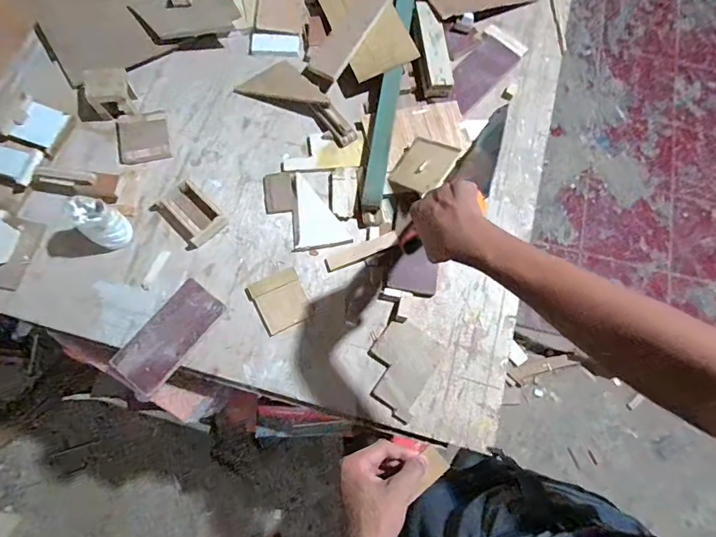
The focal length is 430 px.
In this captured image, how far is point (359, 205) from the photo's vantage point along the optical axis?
838mm

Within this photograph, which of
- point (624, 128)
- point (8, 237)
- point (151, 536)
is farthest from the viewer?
point (624, 128)

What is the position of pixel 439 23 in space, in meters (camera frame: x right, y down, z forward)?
(0.174, -0.524, 0.922)

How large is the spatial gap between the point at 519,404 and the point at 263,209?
42.18 inches

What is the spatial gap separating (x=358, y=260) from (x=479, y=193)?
299 millimetres

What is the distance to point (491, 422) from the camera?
74.7cm

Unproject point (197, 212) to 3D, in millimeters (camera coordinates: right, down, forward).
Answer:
(-304, -106, 819)

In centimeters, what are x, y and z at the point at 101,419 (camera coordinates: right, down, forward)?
(-84.0, 49.4, 141.2)

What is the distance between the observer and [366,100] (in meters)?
0.920

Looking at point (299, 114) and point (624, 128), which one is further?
point (624, 128)

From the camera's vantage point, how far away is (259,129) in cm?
89.3

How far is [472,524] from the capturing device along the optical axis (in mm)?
441

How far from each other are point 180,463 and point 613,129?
1.965 meters

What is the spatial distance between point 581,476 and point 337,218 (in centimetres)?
118.1

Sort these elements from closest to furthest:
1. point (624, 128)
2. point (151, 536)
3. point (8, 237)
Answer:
1. point (8, 237)
2. point (151, 536)
3. point (624, 128)

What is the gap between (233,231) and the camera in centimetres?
82.1

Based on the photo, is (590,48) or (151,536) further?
(590,48)

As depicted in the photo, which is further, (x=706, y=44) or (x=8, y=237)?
(x=706, y=44)

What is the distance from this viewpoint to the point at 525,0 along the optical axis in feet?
3.385

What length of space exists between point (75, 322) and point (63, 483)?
0.923 m

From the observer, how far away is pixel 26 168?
79.6cm

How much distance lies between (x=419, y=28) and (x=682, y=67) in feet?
4.923

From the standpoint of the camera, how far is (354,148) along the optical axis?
2.876ft
